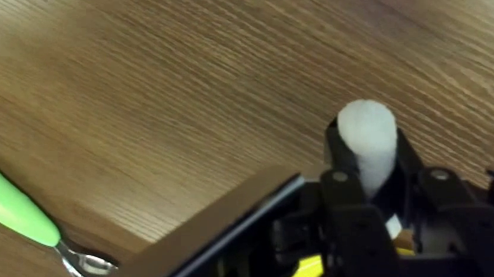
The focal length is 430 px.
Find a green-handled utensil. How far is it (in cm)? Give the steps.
Location: (7, 202)
Edges: (7, 227), (30, 198)
Size in pixels = √((30 - 7)² + (227 - 198)²) = 37 px
Actual size ≈ 2.1 cm
Depth = focal length × actual size / size in pixels = 430 × 2.1 / 37 = 24.4 cm
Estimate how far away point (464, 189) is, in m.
0.126
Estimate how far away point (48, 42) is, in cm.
24.7
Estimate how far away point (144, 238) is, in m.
0.274
